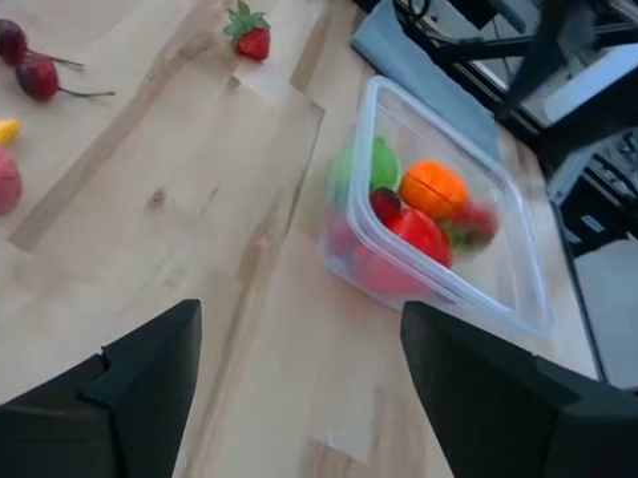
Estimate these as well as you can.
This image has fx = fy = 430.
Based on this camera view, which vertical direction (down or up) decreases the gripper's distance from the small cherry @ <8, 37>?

up

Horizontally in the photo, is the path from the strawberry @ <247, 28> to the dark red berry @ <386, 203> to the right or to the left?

right

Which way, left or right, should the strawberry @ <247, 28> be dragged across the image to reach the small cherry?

left

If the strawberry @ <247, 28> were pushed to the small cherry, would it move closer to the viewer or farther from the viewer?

closer

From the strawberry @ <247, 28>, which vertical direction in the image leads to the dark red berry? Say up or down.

down

